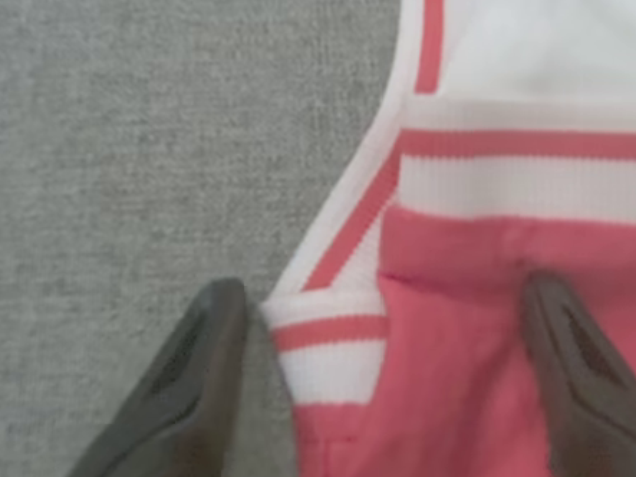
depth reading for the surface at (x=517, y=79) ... 0.108 m
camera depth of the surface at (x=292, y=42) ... 0.122 m
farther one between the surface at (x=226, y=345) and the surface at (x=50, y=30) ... the surface at (x=50, y=30)
